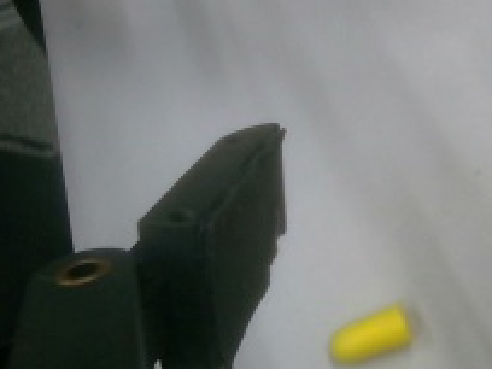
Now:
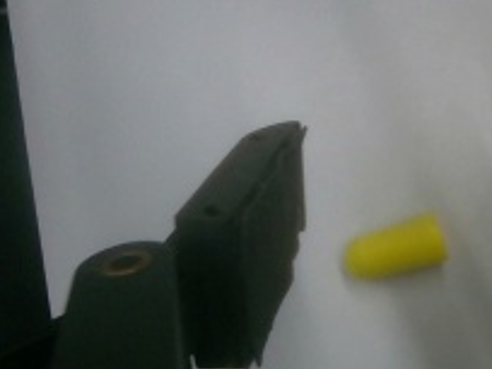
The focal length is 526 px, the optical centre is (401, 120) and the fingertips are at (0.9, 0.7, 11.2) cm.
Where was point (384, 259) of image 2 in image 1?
[362, 345]
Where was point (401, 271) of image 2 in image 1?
[376, 354]
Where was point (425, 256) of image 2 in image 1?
[394, 340]
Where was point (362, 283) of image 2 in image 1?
[346, 367]
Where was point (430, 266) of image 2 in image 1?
[399, 348]
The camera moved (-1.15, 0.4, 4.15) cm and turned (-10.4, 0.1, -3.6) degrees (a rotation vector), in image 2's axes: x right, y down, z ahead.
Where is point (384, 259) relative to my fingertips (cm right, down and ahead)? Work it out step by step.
In image 1: (362, 345)
Lens distortion: small
With the camera's turn undone = (362, 345) rotated by (10.4, -0.1, 3.6) degrees = (353, 237)
Parallax in x = 353 − 384 = -31 px
Pixels from centre = 353 − 401 = -48 px
Depth = (focal length × move right − pixels from centre × move ahead) ÷ parallax = (526 × (-1.15) − (-48) × 4.15) ÷ (-31) = (-604.9 − (-199.2)) ÷ (-31) = -405.7 ÷ (-31) = 13.1 cm
Right of the camera = (x − centre x) × depth ÷ focal length = (384 − 401) × 13.1 ÷ 526 = -0.4 cm
Down from the camera = (y − centre y) × depth ÷ focal length = (259 − 120) × 13.1 ÷ 526 = 3.5 cm
Offset = (right, down, depth) − fingertips = (-0.4, 3.5, 13.1) − (0.9, 0.7, 11.2) = (-1.3, 2.8, 1.9) cm
If I closed now, would that point be between the fingertips? no
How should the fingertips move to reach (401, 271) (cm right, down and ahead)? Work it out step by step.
In image 1: (376, 354)
Lens distortion: small
With the camera's turn undone = (376, 354) rotated by (10.4, -0.1, 3.6) degrees = (366, 245)
Parallax in x = 366 − 401 = -35 px
Pixels from centre = 366 − 401 = -35 px
Depth = (focal length × move right − pixels from centre × move ahead) ÷ parallax = (526 × (-1.15) − (-35) × 4.15) ÷ (-35) = (-604.9 − (-145.25)) ÷ (-35) = -459.65 ÷ (-35) = 13.1 cm
Right of the camera = (x − centre x) × depth ÷ focal length = (401 − 401) × 13.1 ÷ 526 = 0.0 cm
Down from the camera = (y − centre y) × depth ÷ focal length = (271 − 120) × 13.1 ÷ 526 = 3.8 cm
Offset = (right, down, depth) − fingertips = (0.0, 3.8, 13.1) − (0.9, 0.7, 11.2) = (-0.9, 3.1, 1.9) cm
If I closed now, would that point be between the fingertips? no
